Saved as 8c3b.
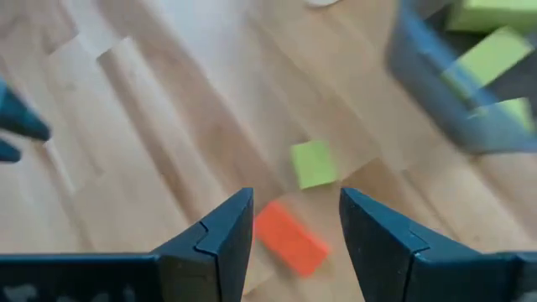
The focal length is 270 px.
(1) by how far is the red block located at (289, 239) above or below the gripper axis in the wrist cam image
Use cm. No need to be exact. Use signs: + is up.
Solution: -8
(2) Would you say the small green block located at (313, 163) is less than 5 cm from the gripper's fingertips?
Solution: nope
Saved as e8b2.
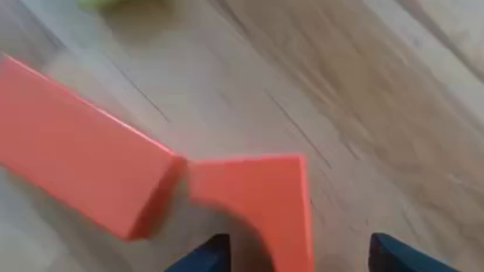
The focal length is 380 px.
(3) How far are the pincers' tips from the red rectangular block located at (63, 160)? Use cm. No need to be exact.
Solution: 7
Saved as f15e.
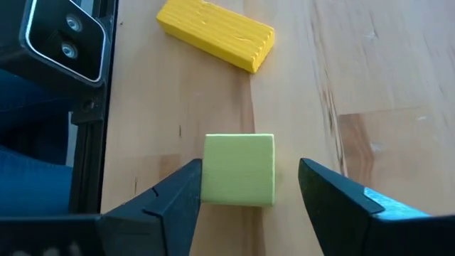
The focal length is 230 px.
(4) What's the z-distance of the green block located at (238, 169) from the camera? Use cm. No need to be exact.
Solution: 10
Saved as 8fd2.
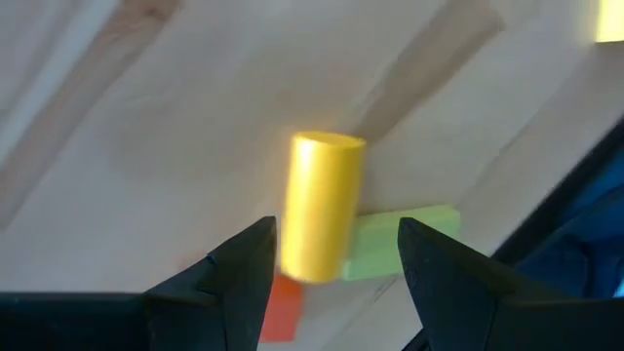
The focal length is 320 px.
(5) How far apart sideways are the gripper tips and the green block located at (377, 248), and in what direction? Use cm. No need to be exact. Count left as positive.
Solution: -2
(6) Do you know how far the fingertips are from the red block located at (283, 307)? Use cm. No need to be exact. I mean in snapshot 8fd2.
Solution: 7
